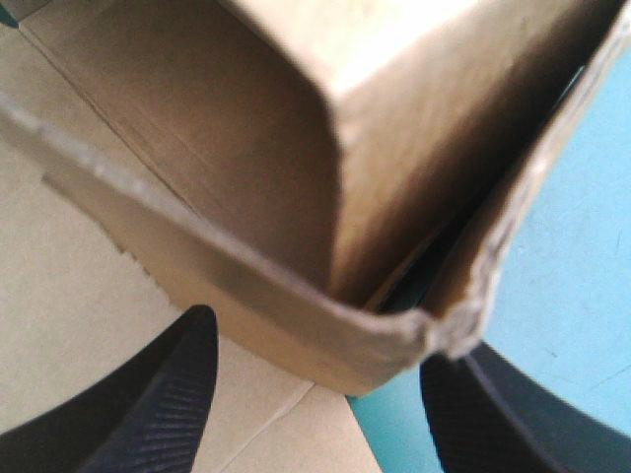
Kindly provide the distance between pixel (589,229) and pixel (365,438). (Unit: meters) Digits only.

0.147

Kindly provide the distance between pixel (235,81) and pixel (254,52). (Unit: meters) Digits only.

0.021

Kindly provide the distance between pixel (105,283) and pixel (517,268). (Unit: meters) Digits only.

0.201

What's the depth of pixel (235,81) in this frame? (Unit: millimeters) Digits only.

277

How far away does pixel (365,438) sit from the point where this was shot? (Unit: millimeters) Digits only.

213

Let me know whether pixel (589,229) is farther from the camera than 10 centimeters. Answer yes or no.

yes

